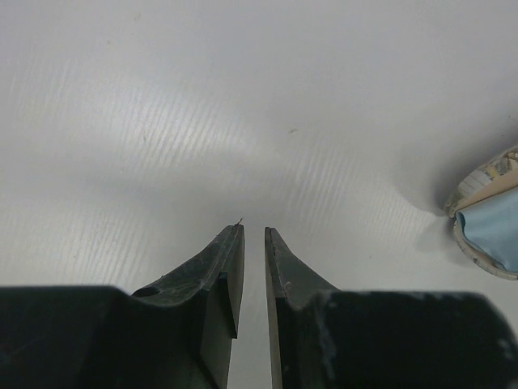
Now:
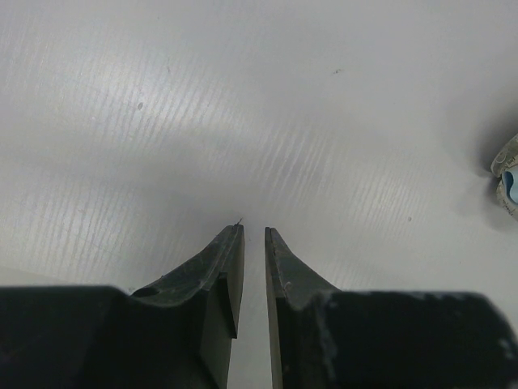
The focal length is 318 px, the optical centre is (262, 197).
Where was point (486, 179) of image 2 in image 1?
[444, 218]
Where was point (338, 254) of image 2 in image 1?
hidden
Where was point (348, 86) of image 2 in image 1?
[303, 142]
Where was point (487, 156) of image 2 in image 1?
[441, 198]
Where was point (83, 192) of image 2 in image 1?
[77, 241]
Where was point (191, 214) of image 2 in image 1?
[167, 257]
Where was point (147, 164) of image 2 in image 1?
[129, 217]
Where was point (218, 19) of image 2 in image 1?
[186, 95]
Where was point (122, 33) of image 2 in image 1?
[107, 112]
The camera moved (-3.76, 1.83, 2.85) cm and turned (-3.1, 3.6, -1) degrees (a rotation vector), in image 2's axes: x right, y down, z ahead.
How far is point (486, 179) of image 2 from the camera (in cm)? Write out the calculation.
Same point in image 1: (444, 218)
Lens distortion: small
Without the rotation = (444, 218) rotated by (3.1, -3.6, 1) degrees = (418, 203)
Disparity in x = 418 - 486 = -68 px
Pixels from centre = 418 - 262 = 156 px
Depth = (focal length * move right - pixels from centre * move ahead) / disparity = (318 * (-3.76) - 156 * 2.85) / (-68) = (-1195.68 - 444.6) / (-68) = -1640.28 / (-68) = 24.1 cm
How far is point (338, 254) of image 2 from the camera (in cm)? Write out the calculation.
Same point in image 1: hidden, so can't triangulate
Depth by eye: about 21.4 cm
